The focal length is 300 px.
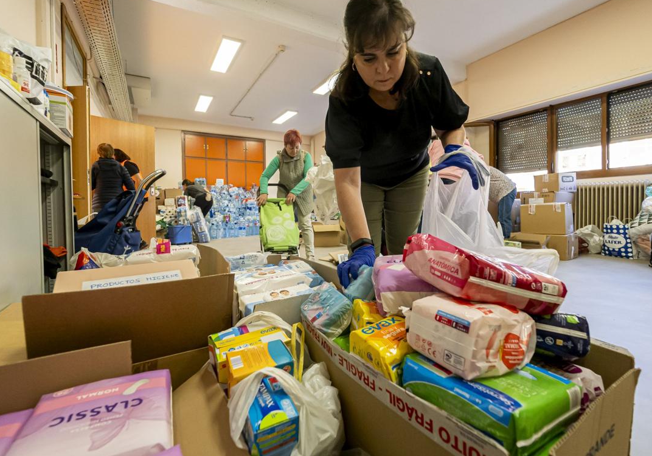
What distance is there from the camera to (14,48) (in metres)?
1.13

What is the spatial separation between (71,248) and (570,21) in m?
5.83

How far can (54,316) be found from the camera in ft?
1.99

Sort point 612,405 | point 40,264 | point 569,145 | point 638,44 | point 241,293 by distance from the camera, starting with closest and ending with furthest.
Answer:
point 612,405 → point 241,293 → point 40,264 → point 638,44 → point 569,145

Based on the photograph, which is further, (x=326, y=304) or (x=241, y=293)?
(x=241, y=293)

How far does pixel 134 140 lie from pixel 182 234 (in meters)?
1.65

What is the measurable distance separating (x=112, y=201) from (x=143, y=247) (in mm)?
1706

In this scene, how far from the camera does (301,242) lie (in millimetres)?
4445

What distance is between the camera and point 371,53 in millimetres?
825

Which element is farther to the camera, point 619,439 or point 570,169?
point 570,169

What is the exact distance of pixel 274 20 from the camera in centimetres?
338

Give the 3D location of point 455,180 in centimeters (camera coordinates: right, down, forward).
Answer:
(43, -16, 98)

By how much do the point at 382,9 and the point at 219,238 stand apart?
6147mm

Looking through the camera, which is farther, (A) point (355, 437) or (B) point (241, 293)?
(B) point (241, 293)

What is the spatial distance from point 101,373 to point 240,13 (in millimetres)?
3777

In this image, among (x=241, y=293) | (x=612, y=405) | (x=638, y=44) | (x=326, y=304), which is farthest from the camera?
(x=638, y=44)

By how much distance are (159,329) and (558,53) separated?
17.8 feet

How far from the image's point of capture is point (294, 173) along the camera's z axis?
2.78m

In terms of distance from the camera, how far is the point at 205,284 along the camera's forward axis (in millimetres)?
751

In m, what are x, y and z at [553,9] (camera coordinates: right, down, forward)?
(2.77, -2.67, 3.57)

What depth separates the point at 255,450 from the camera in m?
0.49

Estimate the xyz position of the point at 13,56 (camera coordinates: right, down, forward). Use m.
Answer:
(-1.20, -0.66, 1.11)

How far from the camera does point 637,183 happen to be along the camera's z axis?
3.65 m
